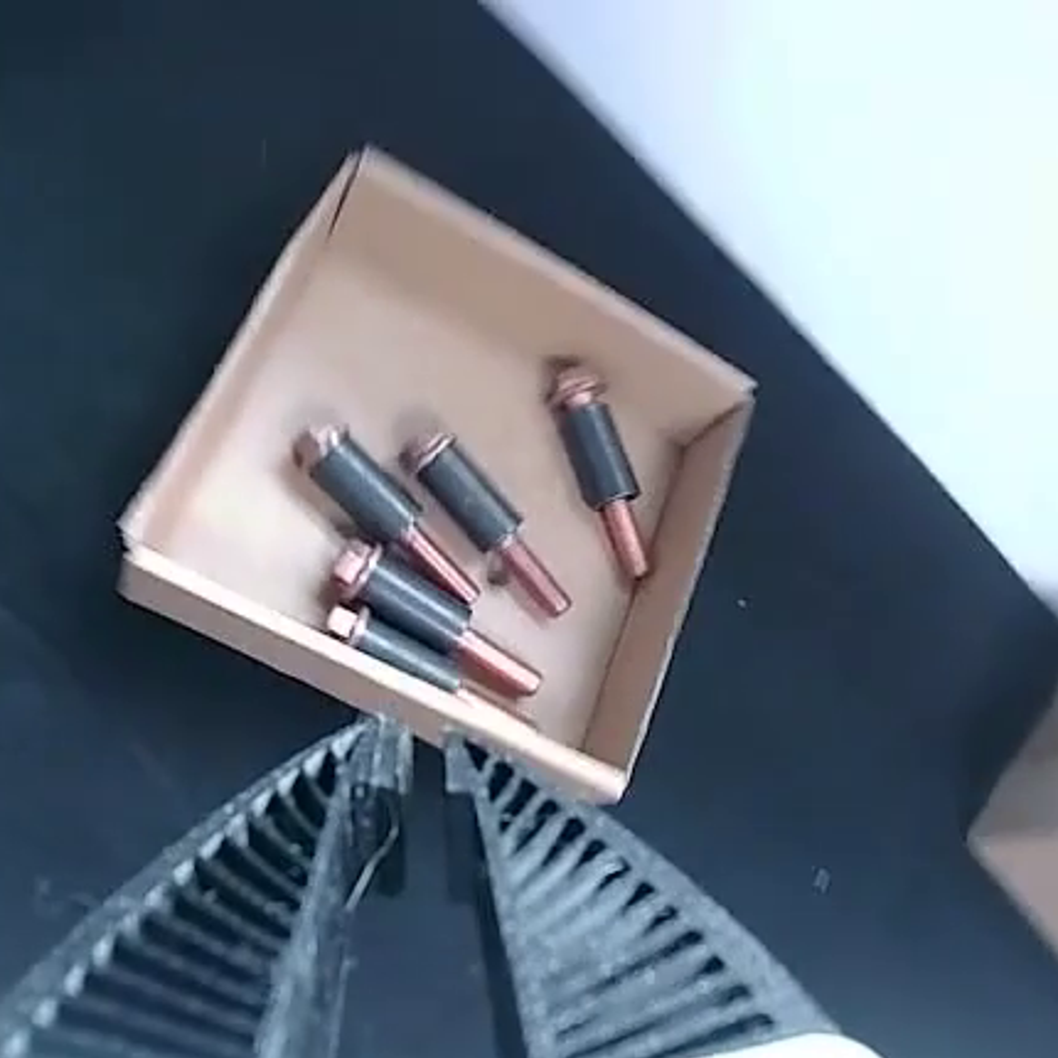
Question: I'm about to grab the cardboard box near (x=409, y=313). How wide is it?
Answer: 6.4 in

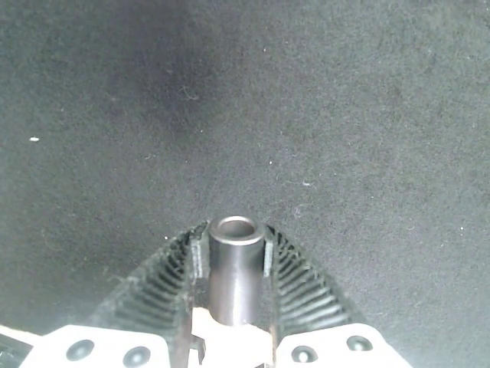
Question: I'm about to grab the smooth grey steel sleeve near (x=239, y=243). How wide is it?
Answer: 0.8 in

